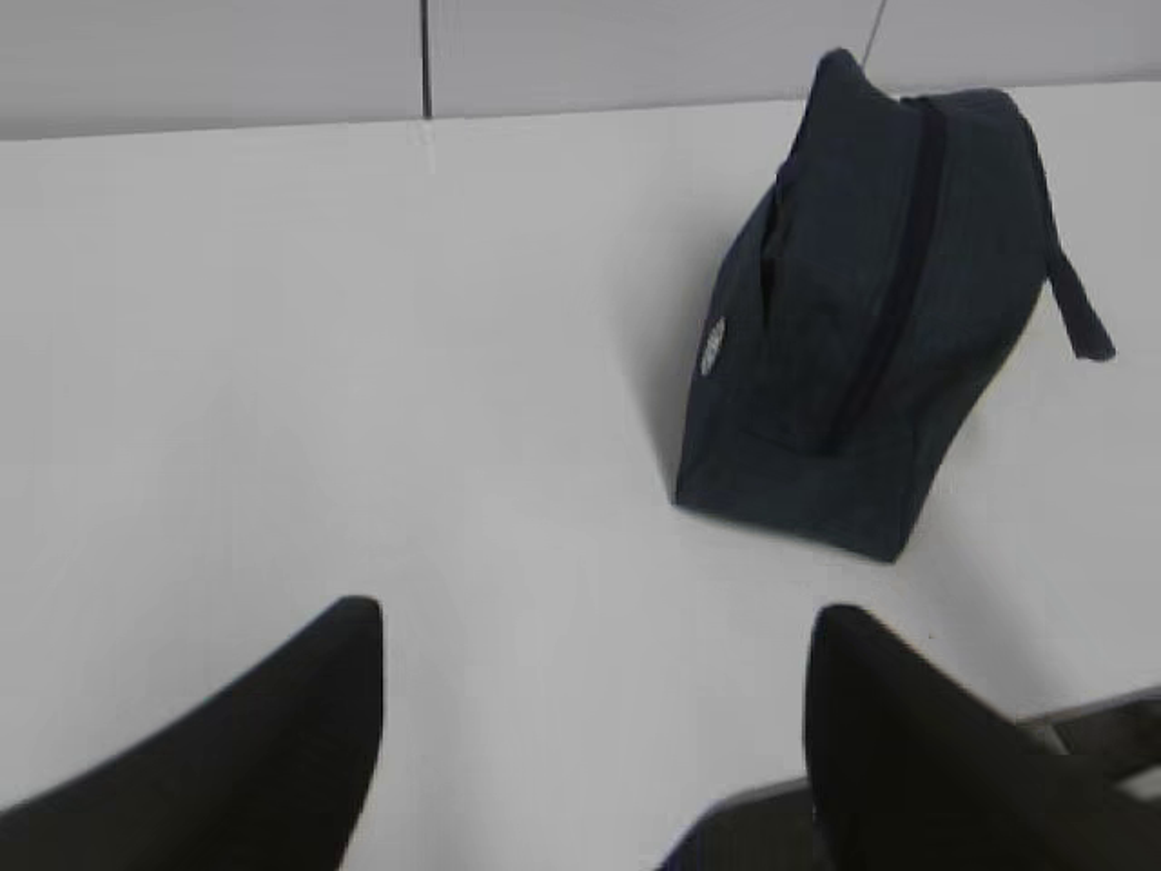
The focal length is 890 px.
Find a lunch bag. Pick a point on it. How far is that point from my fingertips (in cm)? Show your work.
Where the fingertips would meet: pixel (599, 669), depth ~ 12.0 cm
Lunch bag: pixel (873, 318), depth ~ 34.6 cm
Ahead = object depth - fingertip depth = 34.6 - 12.0 = 22.6 cm
Right of the fingertips ~ 11.1 cm
Down from the fingertips ~ -6.9 cm
Straight-line distance = sqrt(ahead**2 + right**2 + down**2) = sqrt(22.6**2 + 11.1**2 + (-6.9)**2) = 26.1 cm
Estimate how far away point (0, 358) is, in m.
0.506
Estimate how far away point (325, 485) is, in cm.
46.0
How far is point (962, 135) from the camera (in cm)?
38.5
